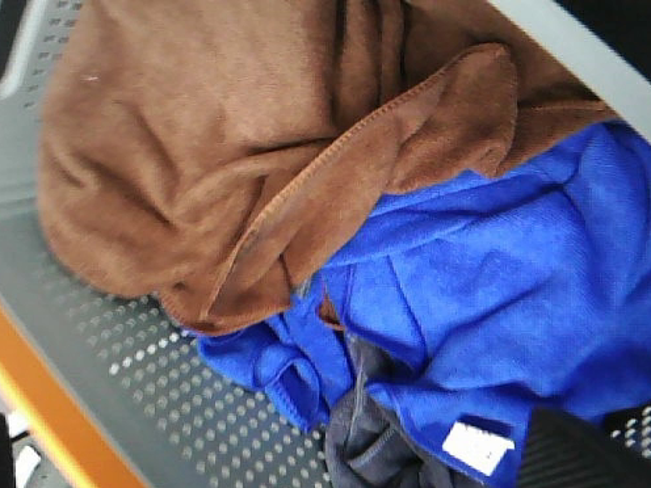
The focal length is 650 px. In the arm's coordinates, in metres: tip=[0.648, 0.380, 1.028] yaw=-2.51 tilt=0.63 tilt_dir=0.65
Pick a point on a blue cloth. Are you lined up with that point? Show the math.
Blue cloth: pixel (532, 290)
Where the gripper would land if lowered vertically: (549, 216)
Gap right in the picture ≈ -0.001 m
Gap up in the picture ≈ -0.034 m
Picture right, in the arm's axes = (cos(yaw), sin(yaw)) = (cos(-2.51), sin(-2.51)) = (-0.807, -0.590)
Picture up, in the arm's axes = (-sin(yaw), cos(yaw)) = (0.590, -0.807)
Move = gap right × picture right + gap up × picture up = -0.001 × (-0.807, -0.590) + (-0.034) × (0.590, -0.807) = (-0.019, 0.028) m
New position = tip + move = (0.648, 0.380) + (-0.019, 0.028) = (0.629, 0.408) m
Length of the move = √((-0.019)² + 0.028²) = 0.034 m
Lined up (within 0.02 m)? 0.034 ≥ 0.02, so no
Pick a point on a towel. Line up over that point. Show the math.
Towel: pixel (218, 172)
Where the gripper would land if lowered vertically: (549, 216)
Gap right in the picture ≈ -0.159 m
Gap up in the picture ≈ 0.004 m
Picture right, in the arm's axes = (cos(yaw), sin(yaw)) = (cos(-2.51), sin(-2.51)) = (-0.807, -0.590)
Picture up, in the arm's axes = (-sin(yaw), cos(yaw)) = (0.590, -0.807)
Move = gap right × picture right + gap up × picture up = -0.159 × (-0.807, -0.590) + 0.004 × (0.590, -0.807) = (0.131, 0.091) m
New position = tip + move = (0.648, 0.380) + (0.131, 0.091) = (0.779, 0.471) m
Length of the move = √(0.131² + 0.091²) = 0.160 m
Lined up before moving (within 0.02 m)? 0.160 ≥ 0.02, so no
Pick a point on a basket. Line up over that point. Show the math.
Basket: pixel (47, 341)
Where the gripper would land if lowered vertically: (549, 216)
Gap right in the picture ≈ -0.223 m
Gap up in the picture ≈ -0.087 m
Picture right, in the arm's axes = (cos(yaw), sin(yaw)) = (cos(-2.51), sin(-2.51)) = (-0.807, -0.590)
Picture up, in the arm's axes = (-sin(yaw), cos(yaw)) = (0.590, -0.807)
Move = gap right × picture right + gap up × picture up = -0.223 × (-0.807, -0.590) + (-0.087) × (0.590, -0.807) = (0.129, 0.202) m
New position = tip + move = (0.648, 0.380) + (0.129, 0.202) = (0.777, 0.582) m
Length of the move = √(0.129² + 0.202²) = 0.240 m
Lined up before moving (within 0.02 m)? 0.240 ≥ 0.02, so no
